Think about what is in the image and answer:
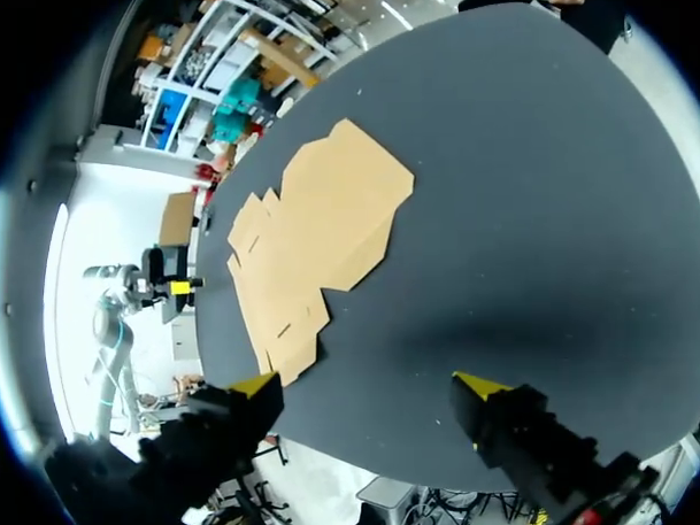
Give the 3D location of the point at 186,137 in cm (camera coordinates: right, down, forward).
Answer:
(-215.7, -169.6, 231.5)

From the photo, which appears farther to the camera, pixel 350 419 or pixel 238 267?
pixel 238 267

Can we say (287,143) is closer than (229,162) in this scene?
Yes

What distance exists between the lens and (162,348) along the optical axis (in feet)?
7.178

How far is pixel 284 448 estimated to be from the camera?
5.114ft

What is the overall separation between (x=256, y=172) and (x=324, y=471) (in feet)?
6.108

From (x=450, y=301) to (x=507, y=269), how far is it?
2.43 inches

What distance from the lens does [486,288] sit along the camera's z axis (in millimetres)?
186

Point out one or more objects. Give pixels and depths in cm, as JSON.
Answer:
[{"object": "blank", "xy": [308, 244], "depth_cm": 34.4}]

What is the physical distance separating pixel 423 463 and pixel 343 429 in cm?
12.0

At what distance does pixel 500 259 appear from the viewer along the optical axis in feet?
0.593

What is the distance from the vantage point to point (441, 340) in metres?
0.206

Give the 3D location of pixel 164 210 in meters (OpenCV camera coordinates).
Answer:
(-1.142, -0.347, 1.139)

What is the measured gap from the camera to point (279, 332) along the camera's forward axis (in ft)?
1.209

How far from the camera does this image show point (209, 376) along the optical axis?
625mm

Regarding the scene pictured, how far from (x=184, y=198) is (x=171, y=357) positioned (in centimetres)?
224.7

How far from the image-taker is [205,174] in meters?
3.001

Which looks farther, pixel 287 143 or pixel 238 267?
pixel 238 267
